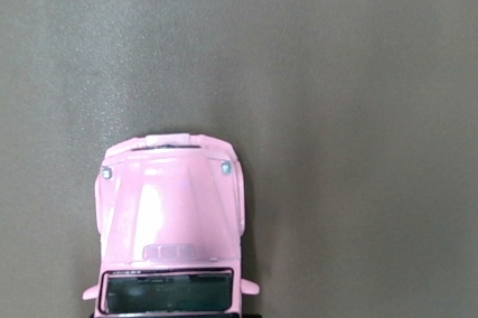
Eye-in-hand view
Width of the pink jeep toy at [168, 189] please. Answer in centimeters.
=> 5.1 centimeters
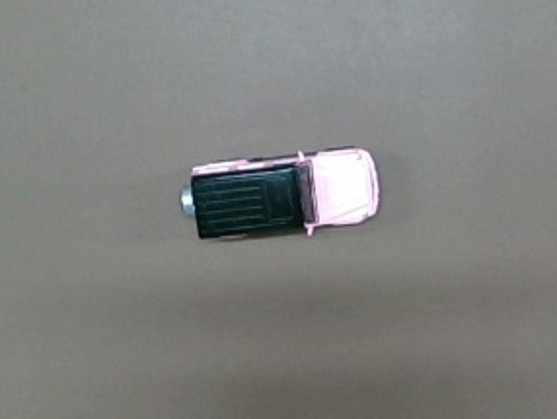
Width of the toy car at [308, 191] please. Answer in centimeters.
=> 4.9 centimeters
